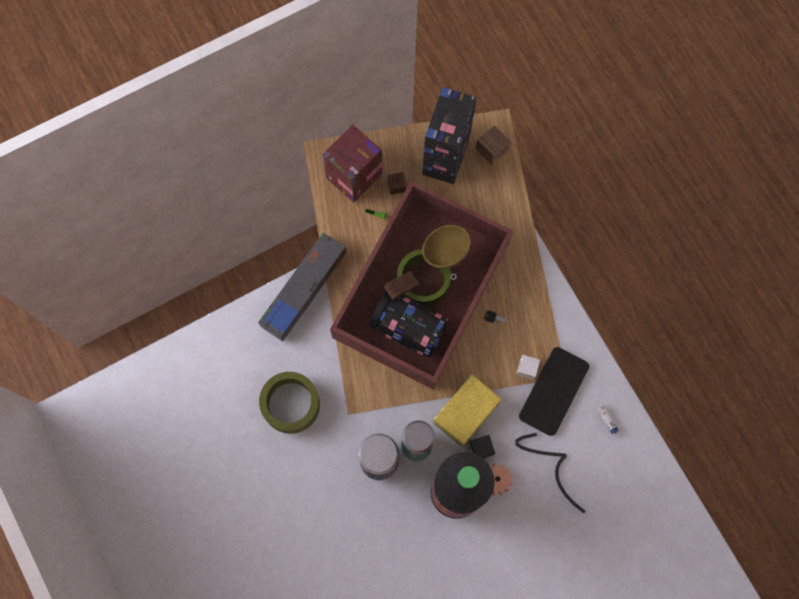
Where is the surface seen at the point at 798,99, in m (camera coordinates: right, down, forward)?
(1.071, -0.537, 2.923)

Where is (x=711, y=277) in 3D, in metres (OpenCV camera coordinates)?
(0.803, -0.057, 2.800)

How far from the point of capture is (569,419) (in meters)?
1.886

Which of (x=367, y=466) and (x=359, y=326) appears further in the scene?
(x=359, y=326)

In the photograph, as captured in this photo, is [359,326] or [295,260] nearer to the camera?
[359,326]

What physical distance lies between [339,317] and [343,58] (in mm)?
519

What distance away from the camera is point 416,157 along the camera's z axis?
1.999 m

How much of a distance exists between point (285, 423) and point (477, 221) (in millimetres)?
483

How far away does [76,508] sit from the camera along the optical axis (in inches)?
71.06

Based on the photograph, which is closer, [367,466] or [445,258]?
[367,466]

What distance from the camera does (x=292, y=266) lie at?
2.799 metres

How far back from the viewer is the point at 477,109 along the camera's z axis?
290.9 centimetres

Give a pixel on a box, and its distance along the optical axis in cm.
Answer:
(353, 163), 186.6 cm

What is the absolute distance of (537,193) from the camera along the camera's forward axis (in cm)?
285.2

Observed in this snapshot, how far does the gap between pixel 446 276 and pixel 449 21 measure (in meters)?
1.298

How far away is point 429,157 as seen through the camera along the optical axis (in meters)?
1.900

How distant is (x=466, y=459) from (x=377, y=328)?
0.351 meters

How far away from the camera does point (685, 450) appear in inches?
105.97
